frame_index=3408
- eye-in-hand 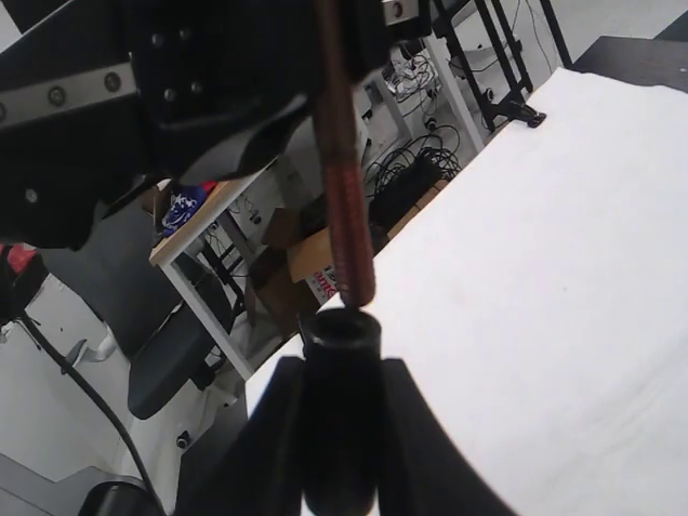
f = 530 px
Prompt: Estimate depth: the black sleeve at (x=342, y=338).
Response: 99 mm.

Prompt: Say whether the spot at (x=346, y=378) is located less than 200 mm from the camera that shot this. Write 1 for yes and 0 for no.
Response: 1

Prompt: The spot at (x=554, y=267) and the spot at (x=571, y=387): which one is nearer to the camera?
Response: The spot at (x=571, y=387).

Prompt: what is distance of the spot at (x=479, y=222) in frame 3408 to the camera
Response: 571 mm.

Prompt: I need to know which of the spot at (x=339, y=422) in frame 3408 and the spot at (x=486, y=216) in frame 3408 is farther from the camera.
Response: The spot at (x=486, y=216) in frame 3408.

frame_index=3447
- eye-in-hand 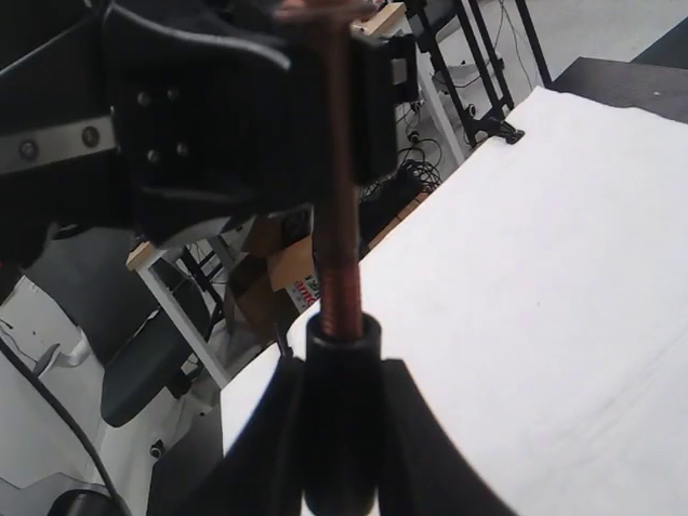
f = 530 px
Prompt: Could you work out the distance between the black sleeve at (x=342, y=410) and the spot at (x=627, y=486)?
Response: 274 mm.

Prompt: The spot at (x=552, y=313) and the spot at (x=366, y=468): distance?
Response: 359 mm.

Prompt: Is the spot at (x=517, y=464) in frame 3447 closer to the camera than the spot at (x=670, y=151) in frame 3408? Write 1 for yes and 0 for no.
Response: 1

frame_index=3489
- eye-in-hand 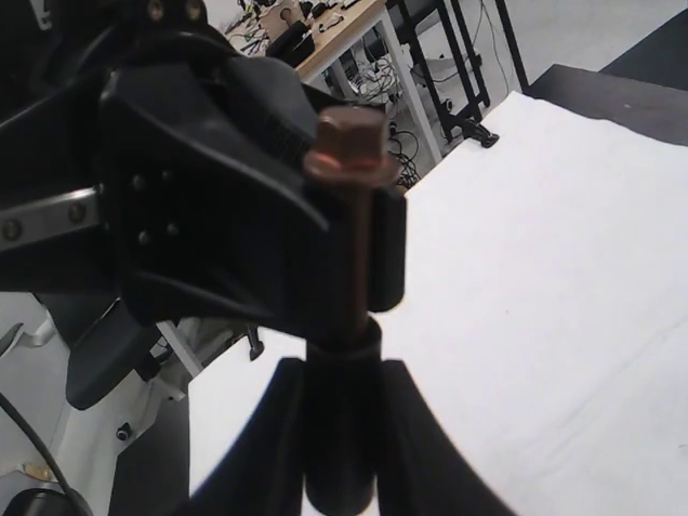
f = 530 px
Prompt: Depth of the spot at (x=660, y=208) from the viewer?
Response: 429 mm.

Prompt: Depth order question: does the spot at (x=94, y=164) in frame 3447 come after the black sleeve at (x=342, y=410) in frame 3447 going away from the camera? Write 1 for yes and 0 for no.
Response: 1

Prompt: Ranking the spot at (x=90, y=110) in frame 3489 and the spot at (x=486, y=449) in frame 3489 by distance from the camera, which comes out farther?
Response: The spot at (x=486, y=449) in frame 3489.

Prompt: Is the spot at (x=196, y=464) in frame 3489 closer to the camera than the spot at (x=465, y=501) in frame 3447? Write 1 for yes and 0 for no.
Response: 0

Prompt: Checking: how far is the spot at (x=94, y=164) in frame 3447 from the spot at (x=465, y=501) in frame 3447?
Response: 119 mm.

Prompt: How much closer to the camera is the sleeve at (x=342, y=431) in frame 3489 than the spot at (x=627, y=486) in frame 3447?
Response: 204 mm.

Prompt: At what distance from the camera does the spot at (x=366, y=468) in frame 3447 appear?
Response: 102 mm.

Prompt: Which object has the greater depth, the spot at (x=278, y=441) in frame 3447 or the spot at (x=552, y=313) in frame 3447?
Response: The spot at (x=552, y=313) in frame 3447.

